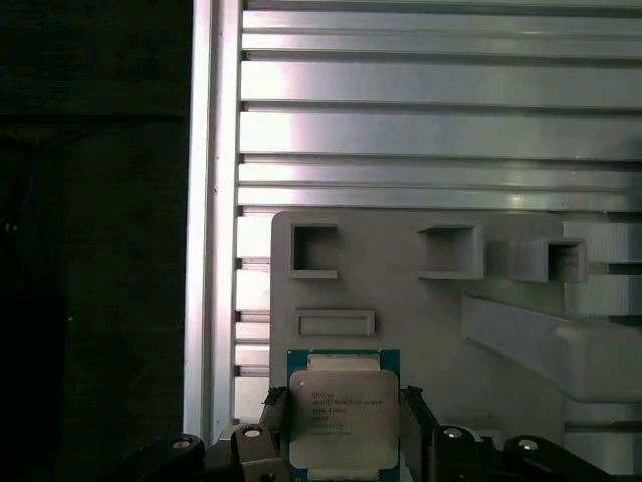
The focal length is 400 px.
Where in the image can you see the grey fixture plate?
(421, 312)

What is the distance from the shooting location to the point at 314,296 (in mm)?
292

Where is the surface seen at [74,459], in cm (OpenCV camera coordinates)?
(-70.0, 60.7, 112.1)

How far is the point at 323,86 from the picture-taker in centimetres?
30.3

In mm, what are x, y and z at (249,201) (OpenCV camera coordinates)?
(-53, -34, 301)

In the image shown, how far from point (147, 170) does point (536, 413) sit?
1.129m

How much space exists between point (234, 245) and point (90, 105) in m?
1.122

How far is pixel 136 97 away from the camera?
1148 mm

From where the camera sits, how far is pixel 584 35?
0.303 m

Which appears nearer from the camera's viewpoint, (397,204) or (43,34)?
(397,204)

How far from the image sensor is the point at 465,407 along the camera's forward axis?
0.290 meters

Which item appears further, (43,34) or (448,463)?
(43,34)

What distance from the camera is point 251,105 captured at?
1.002ft

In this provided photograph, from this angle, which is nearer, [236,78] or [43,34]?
[236,78]

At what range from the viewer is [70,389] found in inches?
44.29

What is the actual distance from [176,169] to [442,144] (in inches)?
39.06

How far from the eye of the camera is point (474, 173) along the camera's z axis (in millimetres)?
302

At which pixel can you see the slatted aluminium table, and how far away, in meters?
(441, 132), 0.302 meters

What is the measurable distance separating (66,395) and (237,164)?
1162 millimetres
